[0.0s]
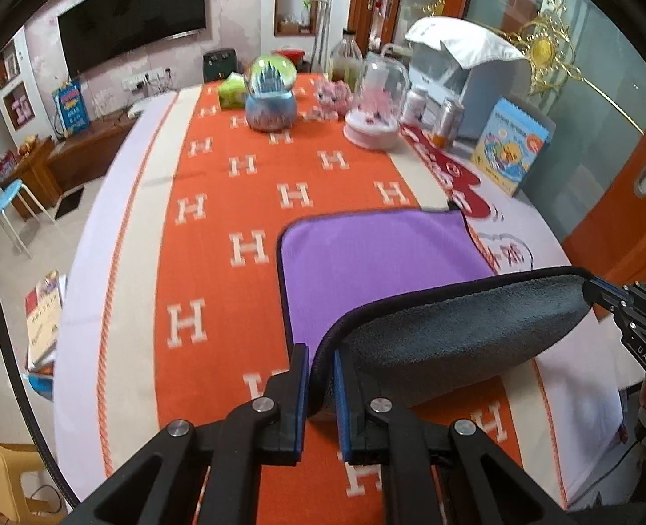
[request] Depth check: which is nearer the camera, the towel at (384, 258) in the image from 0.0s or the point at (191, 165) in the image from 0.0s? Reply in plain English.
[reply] the towel at (384, 258) in the image from 0.0s
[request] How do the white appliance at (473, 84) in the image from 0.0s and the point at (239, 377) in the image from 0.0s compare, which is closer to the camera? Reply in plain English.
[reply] It looks like the point at (239, 377) in the image from 0.0s is nearer.
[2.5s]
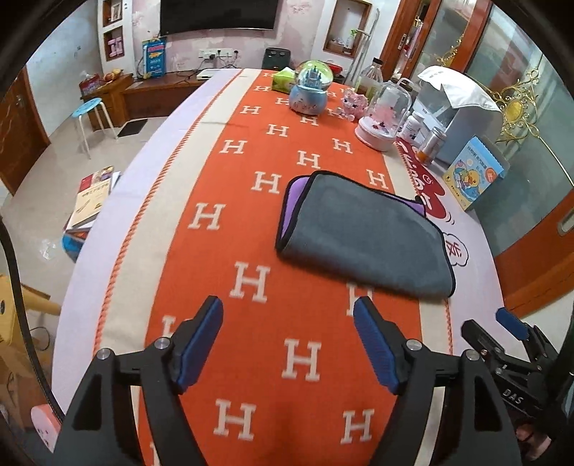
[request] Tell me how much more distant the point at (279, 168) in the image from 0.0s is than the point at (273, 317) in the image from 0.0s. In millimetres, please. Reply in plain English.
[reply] Around 141 millimetres, I think.
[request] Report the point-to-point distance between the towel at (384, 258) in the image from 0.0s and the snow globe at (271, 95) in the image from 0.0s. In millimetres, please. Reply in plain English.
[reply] 366 millimetres
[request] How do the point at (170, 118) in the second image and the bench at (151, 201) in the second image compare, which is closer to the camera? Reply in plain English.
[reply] The nearer one is the bench at (151, 201) in the second image.
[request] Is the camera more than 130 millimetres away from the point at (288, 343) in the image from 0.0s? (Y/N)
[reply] Y
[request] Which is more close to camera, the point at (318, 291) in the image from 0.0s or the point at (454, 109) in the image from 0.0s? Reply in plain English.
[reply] the point at (318, 291) in the image from 0.0s
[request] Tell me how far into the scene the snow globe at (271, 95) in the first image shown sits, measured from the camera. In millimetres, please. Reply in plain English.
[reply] 436 millimetres, roughly.
